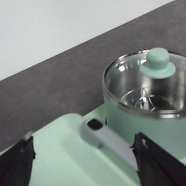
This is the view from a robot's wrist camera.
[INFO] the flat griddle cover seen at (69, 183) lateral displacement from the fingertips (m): left 0.020
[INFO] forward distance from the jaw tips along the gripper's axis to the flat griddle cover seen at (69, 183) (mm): 157
